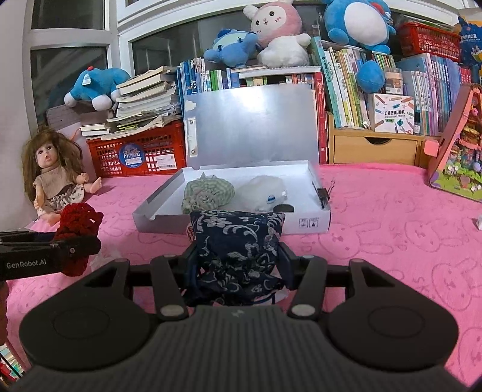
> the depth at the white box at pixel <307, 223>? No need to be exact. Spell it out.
two hundred eighty-eight millimetres
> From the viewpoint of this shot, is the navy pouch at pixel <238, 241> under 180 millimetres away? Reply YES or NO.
YES
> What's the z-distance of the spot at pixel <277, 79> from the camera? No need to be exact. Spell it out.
five hundred six millimetres
